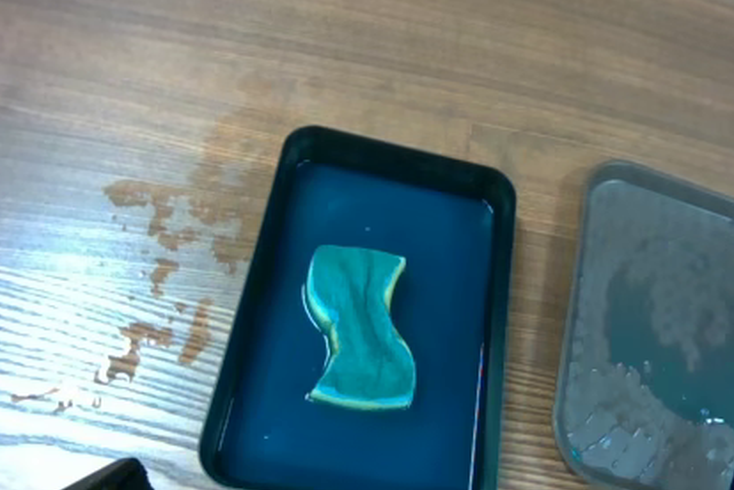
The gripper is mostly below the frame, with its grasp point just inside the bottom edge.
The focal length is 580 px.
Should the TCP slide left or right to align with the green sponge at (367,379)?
left
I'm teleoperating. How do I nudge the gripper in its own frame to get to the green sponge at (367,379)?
left by 5.0 cm; down by 15.1 cm; forward by 24.4 cm
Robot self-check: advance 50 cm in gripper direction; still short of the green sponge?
no
